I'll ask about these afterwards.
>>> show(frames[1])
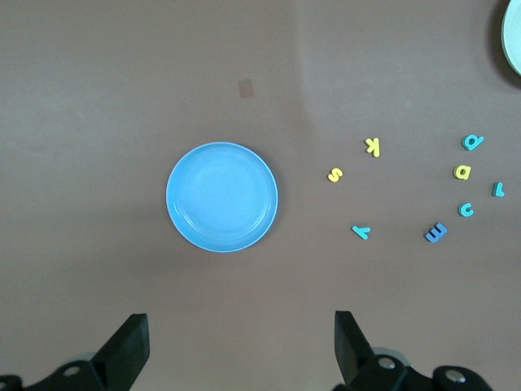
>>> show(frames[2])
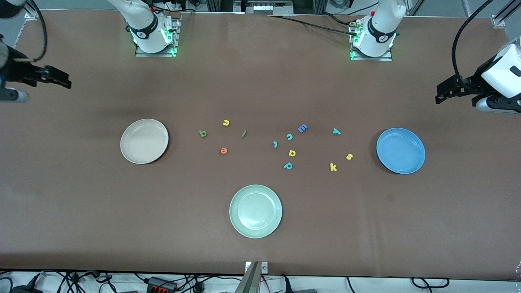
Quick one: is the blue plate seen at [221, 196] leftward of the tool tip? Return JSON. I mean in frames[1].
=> {"estimate": true}
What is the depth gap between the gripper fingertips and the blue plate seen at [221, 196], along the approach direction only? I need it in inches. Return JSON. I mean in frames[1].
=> {"estimate_in": 16.4}
